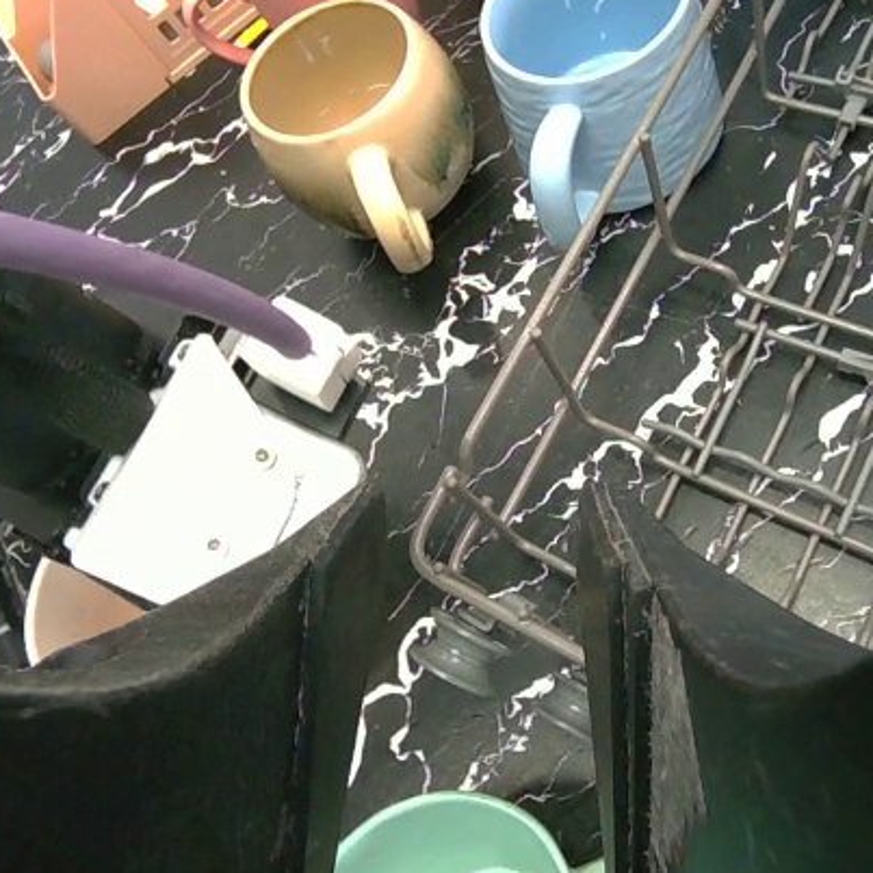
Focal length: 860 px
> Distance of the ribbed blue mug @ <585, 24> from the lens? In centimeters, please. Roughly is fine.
40
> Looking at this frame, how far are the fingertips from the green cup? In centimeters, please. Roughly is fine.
19
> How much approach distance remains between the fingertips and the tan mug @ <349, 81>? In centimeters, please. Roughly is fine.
31
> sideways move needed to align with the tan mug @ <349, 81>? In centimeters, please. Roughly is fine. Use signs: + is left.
+7
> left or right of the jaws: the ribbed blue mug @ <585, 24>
right
